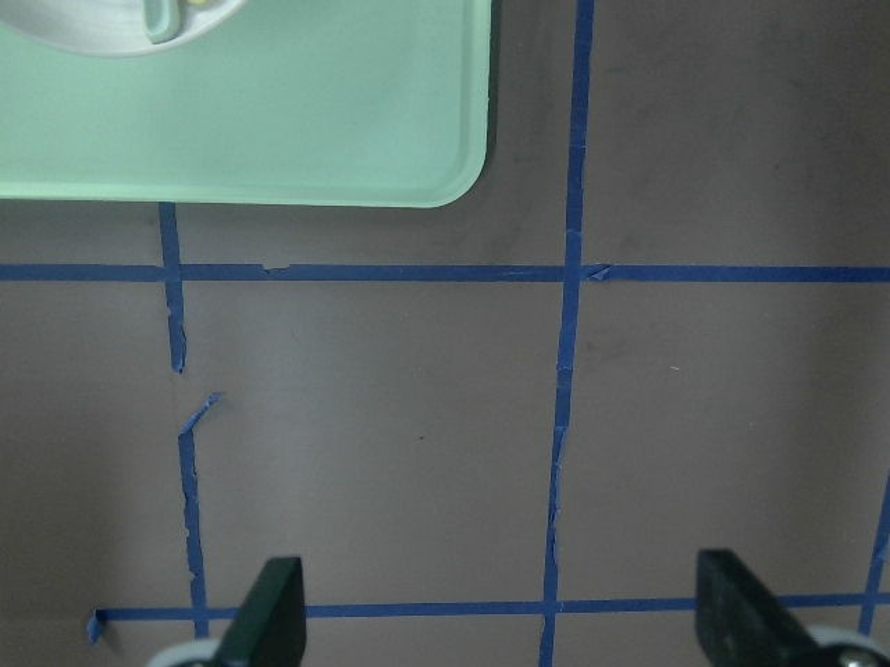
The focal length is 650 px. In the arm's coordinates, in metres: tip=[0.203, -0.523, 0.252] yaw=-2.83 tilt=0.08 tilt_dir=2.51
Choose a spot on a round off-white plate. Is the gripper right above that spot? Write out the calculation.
Round off-white plate: pixel (81, 27)
Where the gripper would land: (449, 358)
Error right in the picture ≈ -0.198 m
Error up in the picture ≈ 0.196 m
Picture right, in the arm's axes = (cos(yaw), sin(yaw)) = (cos(-2.83), sin(-2.83)) = (-0.952, -0.307)
Picture up, in the arm's axes = (-sin(yaw), cos(yaw)) = (0.307, -0.952)
Move = error right · picture right + error up · picture up = -0.198 · (-0.952, -0.307) + 0.196 · (0.307, -0.952) = (0.249, -0.126) m
Goal = tip + move = (0.203, -0.523) + (0.249, -0.126) = (0.452, -0.649) m
Distance to move = √(0.249² + (-0.126)²) = 0.279 m
Lined up (within 0.02 m)? 0.279 ≥ 0.02, so no
